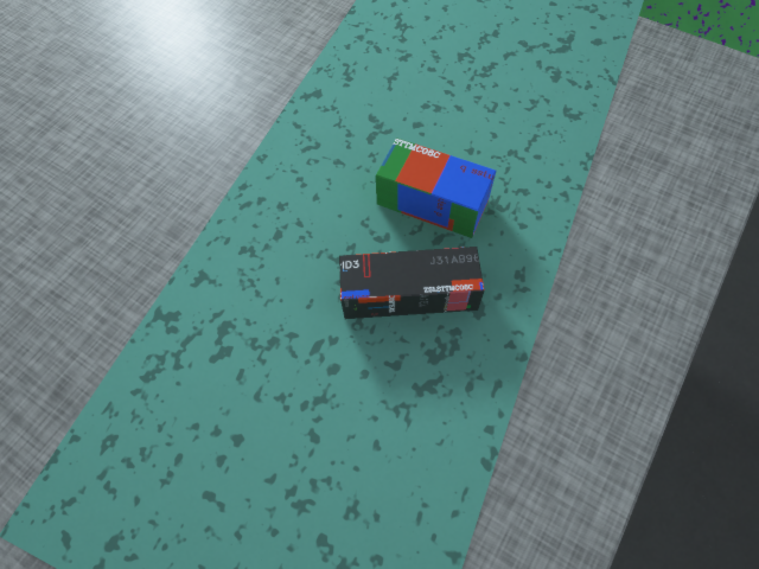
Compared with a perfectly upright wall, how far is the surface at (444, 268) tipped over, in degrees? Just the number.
90
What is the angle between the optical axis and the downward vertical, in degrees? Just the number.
27
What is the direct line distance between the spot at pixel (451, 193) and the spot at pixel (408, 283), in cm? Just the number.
7.0
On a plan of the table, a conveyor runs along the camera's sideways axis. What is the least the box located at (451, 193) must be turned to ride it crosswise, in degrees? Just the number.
63
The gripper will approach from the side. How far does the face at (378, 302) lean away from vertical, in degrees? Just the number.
2
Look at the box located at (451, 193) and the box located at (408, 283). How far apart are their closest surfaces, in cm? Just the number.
2.4
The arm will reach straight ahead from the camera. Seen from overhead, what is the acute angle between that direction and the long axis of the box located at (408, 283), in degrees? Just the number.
89
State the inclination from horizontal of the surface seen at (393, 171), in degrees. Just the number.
0
